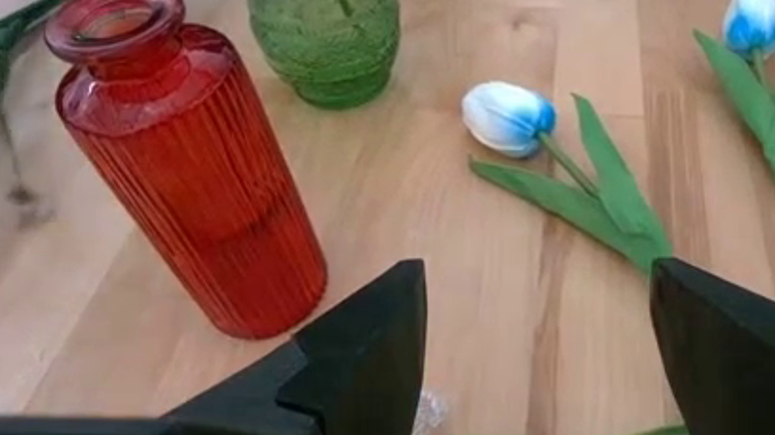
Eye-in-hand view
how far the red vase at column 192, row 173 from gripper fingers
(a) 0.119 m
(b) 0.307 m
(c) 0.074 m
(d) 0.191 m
(a)
